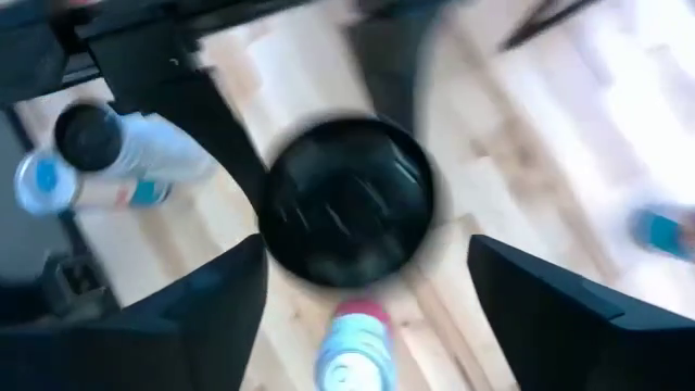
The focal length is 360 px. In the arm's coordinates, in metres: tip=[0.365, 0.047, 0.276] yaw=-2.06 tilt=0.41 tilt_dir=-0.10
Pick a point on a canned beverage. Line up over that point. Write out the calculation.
Canned beverage: at (355, 367)
Where the gripper would land: (380, 254)
Error right in the image ≈ -0.029 m
Error up in the image ≈ -0.112 m
Image right, in the arm's axes = (cos(yaw), sin(yaw)) = (cos(-2.06), sin(-2.06)) = (-0.470, -0.883)
Image up, in the arm's axes = (-sin(yaw), cos(yaw)) = (0.883, -0.470)
Move = error right * image right + error up * image up = -0.029 * (-0.470, -0.883) + (-0.112) * (0.883, -0.470) = (-0.085, 0.078) m
Goal = tip + move = (0.365, 0.047) + (-0.085, 0.078) = (0.280, 0.125) m
Distance to move = sqrt((-0.085)^2 + 0.078^2) = 0.115 m
Already lined up (within 0.02 m)? 0.115 >= 0.02, so no
